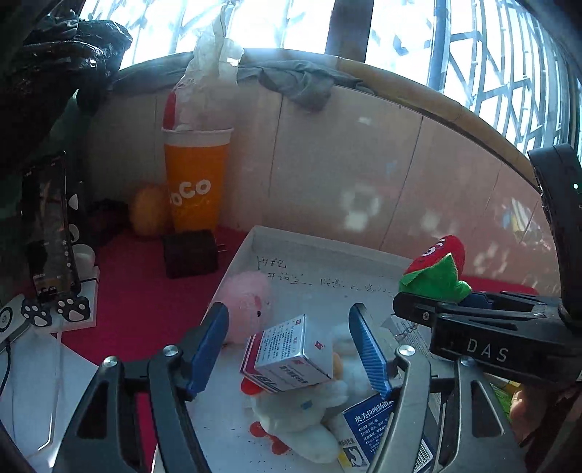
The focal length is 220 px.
Between the red-and-white medicine box at 288,358 and the white tray at 309,242, the one closer to the camera is the red-and-white medicine box.
Relative to the camera, the white plush at 302,410 sits at a depth of 12.1 centimeters.
The Euclidean distance from the blue box at 367,422 to the red-and-white medicine box at 288,358 measures 8.1 centimeters.
In the comparison between point 167,309 and the blue box at 367,422, the closer to the camera is the blue box at 367,422.
Point 380,352 has a depth from the camera of 7.3 centimeters.
Straight-line distance, point 167,309 to the white plush at 302,410: 17.3 centimeters.
Looking at point 461,173 and point 429,341, the one further back is point 461,173.
Point 260,290 sits 19.5 centimeters from the camera.
